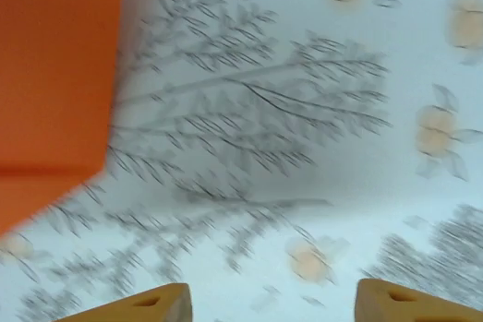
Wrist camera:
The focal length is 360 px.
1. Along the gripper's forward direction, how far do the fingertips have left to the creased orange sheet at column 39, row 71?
2.5cm.
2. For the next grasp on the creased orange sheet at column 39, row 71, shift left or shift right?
Left.
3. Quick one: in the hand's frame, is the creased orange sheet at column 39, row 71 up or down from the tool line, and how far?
Up: 5.3cm.
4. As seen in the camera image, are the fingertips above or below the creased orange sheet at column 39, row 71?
Below.
